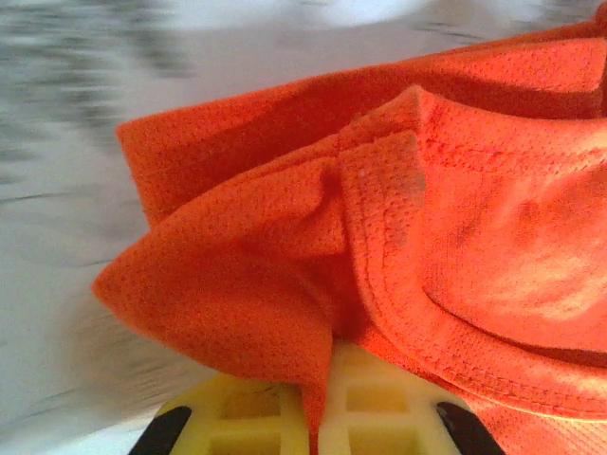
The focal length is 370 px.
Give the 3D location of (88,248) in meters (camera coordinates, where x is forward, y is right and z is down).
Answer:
(0.078, -0.047, 0.004)

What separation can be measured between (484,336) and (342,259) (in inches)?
1.90

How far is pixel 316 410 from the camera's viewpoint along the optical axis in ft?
0.21

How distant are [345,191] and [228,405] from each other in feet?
0.15

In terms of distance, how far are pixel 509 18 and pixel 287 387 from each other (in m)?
0.11

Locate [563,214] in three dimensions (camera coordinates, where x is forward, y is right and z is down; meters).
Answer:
(0.102, 0.072, -0.004)

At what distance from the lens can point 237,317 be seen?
0.07 metres

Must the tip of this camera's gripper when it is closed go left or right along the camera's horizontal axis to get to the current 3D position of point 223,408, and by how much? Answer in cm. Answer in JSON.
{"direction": "left", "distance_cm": 1.7}

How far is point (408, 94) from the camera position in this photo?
0.260 feet

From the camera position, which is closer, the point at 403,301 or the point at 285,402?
the point at 285,402

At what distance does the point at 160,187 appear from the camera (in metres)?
0.08

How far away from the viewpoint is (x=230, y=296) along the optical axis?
0.07 meters

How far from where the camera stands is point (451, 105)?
82mm

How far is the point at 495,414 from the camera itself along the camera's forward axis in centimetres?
11.4

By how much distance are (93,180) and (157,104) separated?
0.02 metres

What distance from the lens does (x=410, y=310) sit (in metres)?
0.09

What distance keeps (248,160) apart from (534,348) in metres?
0.10

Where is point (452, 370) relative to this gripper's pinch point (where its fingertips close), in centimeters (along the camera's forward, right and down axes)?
(0.1, 3.6, 0.2)

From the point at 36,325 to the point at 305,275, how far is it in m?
0.06

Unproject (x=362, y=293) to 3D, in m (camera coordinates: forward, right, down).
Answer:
(0.085, 0.013, 0.015)

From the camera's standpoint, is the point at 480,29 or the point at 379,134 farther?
the point at 480,29

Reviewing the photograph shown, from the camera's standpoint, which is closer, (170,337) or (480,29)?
(170,337)

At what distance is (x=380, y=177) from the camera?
3.05 inches

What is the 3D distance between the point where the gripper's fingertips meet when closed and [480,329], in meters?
0.05
